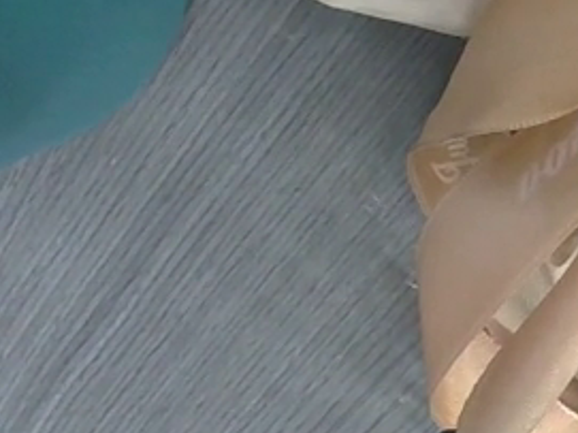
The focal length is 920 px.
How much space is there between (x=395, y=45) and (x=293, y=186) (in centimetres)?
4.1

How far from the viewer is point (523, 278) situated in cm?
16.3

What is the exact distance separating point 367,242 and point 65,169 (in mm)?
73

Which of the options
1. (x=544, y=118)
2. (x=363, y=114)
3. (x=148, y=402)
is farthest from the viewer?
(x=148, y=402)

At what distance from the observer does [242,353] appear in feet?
0.799

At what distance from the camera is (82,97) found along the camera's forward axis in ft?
0.575

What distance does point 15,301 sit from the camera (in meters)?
0.252

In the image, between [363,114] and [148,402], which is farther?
[148,402]

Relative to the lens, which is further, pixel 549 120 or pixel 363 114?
pixel 363 114

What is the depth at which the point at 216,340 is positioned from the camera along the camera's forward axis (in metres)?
0.244

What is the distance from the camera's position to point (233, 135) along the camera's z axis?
0.738 ft

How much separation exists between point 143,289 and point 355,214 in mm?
58

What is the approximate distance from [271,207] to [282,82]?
0.030 metres

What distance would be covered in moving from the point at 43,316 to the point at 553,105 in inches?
6.02

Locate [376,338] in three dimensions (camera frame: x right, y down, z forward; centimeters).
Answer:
(2.2, 3.1, 23.4)

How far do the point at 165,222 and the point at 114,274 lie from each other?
0.79 inches

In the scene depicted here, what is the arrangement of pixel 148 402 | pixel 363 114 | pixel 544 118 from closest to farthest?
1. pixel 544 118
2. pixel 363 114
3. pixel 148 402

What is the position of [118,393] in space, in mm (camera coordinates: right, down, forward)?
(-44, 47, 255)

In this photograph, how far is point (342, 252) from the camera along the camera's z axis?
8.99 inches

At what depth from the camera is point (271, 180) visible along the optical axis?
22.6 centimetres

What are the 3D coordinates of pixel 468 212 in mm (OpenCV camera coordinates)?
(34, -1, 175)

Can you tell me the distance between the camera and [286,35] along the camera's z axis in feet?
0.704

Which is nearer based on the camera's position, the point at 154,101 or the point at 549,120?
the point at 549,120
